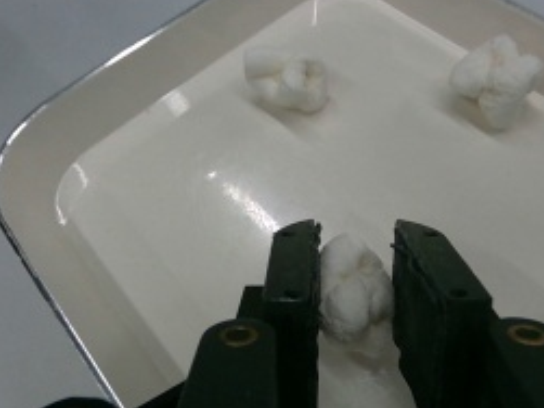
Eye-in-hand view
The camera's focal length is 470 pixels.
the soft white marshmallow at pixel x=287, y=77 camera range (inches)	5
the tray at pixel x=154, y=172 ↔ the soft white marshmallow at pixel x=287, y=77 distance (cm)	5
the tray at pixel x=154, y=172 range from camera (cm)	15
